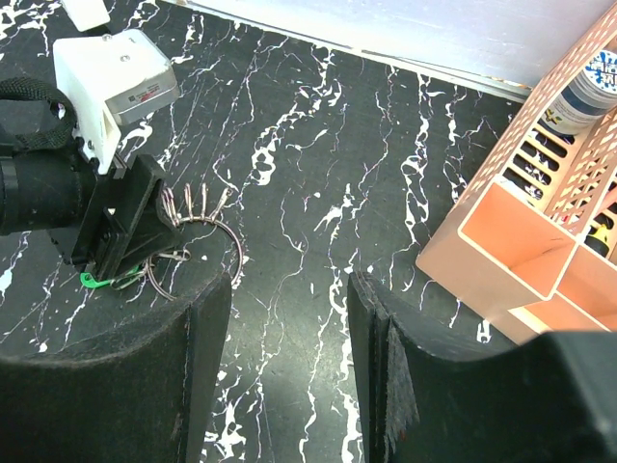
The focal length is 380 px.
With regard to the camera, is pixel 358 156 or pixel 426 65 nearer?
pixel 358 156

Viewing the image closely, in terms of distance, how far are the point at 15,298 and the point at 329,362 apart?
0.886 feet

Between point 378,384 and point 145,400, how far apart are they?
56 mm

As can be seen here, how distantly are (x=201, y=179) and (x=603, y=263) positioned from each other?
0.35 m

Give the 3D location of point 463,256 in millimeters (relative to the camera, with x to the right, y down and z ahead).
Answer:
(124, 17, 304)

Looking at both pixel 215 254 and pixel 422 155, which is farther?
pixel 422 155

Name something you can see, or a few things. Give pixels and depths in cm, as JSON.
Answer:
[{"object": "orange organizer", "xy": [492, 241], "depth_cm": 35.7}, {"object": "bottle", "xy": [590, 82], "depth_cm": 38.1}]

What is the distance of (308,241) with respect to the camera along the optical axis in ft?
1.19

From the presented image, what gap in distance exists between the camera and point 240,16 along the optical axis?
1.489ft

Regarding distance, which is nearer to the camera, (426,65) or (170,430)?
(170,430)

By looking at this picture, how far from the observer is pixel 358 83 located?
0.44 metres

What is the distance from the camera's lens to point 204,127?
39.3 cm

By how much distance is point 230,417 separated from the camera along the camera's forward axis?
0.30 m

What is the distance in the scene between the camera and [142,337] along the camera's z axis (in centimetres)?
8.0

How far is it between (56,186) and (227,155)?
0.19m

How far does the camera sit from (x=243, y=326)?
0.33 meters

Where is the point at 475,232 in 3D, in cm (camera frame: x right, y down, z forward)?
(15.9, -0.2, 36.2)

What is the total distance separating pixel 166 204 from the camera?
14.14 inches
